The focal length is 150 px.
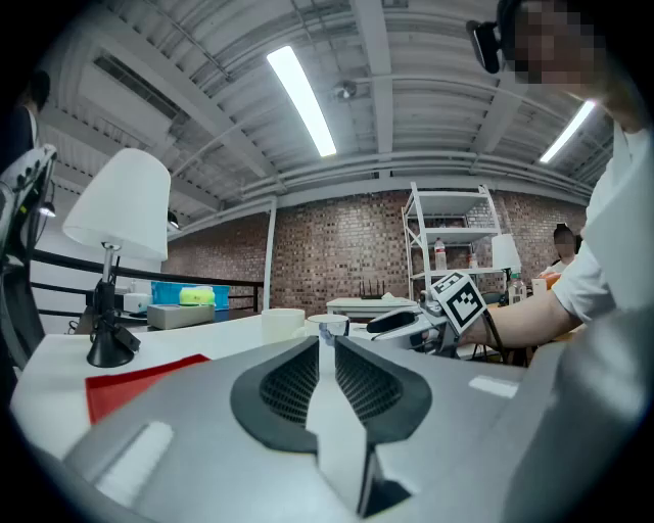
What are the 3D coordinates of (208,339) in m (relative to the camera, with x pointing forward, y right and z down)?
(0.323, -0.310, 0.207)

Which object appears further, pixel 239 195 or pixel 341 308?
pixel 239 195

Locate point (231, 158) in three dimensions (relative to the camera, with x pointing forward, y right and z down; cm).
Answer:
(209.3, -162.0, -174.4)

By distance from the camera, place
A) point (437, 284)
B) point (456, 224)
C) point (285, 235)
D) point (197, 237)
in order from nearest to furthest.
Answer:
point (437, 284), point (456, 224), point (285, 235), point (197, 237)

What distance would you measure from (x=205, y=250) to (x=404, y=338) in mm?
4338

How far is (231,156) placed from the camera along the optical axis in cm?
205.1

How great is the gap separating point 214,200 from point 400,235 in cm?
404.1

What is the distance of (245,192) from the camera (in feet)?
8.818

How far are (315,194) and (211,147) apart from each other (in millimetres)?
1922

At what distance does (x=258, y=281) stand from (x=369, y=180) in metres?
2.597

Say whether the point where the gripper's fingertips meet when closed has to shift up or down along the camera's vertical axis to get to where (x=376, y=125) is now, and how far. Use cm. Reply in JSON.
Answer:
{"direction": "up", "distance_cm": 161.9}

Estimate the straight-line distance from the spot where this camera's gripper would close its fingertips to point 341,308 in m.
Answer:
1.366

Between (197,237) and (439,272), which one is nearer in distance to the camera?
(439,272)

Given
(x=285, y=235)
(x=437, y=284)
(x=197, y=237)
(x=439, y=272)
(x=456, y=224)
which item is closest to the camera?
(x=437, y=284)

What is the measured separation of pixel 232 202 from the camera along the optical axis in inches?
130.16

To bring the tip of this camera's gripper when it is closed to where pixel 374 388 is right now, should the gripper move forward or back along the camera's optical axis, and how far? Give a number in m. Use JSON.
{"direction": "back", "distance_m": 0.043}

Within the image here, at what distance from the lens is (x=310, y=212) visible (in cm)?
255.7

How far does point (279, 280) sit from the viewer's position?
99.32 inches

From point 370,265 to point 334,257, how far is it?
0.540 m

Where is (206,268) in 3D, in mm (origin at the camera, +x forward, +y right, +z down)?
(3118, -2835, 162)

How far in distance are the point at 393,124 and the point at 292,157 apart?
1.623 metres

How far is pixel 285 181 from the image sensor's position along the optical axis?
241.5cm

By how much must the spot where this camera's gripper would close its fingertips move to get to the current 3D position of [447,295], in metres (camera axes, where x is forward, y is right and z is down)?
(0.077, 0.165, -0.004)

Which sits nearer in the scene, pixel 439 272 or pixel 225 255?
pixel 439 272

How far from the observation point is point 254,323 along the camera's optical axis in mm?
551

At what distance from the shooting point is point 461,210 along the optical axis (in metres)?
1.682

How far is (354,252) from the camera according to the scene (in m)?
2.242
